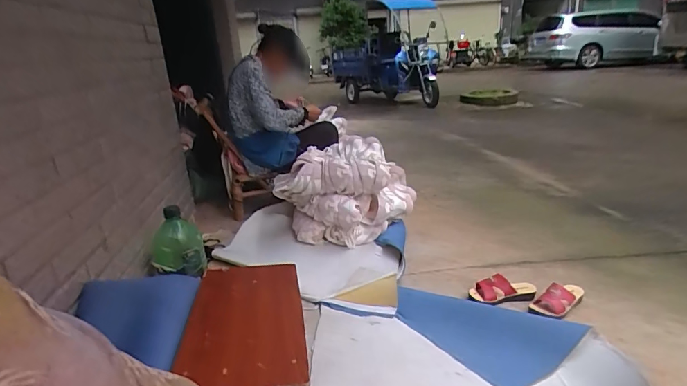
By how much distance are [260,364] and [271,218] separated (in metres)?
1.13

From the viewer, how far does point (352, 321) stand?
1.28 metres

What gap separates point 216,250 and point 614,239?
160.0 centimetres

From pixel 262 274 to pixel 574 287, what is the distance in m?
0.99

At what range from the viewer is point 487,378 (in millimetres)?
1098

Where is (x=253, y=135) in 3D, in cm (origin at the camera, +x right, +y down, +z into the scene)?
(-39.9, -25.5, 184.6)

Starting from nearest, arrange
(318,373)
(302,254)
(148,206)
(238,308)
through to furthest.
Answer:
(238,308) → (318,373) → (148,206) → (302,254)

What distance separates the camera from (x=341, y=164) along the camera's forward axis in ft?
5.23

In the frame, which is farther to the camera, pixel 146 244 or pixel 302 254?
pixel 302 254

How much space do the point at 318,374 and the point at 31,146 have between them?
0.84 meters

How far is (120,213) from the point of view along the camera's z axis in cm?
125.8

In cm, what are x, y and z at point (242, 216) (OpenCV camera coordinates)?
(-49.3, 11.3, 203.3)

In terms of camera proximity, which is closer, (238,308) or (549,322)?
(238,308)

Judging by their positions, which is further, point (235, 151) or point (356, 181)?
point (235, 151)

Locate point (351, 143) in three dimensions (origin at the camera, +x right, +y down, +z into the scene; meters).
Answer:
(0.034, -0.213, 1.798)

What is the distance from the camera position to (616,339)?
1130mm

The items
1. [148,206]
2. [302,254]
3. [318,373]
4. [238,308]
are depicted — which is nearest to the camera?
[238,308]

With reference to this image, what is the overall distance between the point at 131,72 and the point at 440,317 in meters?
1.22

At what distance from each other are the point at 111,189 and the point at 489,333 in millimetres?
1120

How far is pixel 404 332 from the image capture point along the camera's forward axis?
4.021 feet

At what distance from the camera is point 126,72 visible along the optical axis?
1282mm

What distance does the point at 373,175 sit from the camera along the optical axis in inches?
62.38

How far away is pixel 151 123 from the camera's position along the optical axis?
141.1 cm
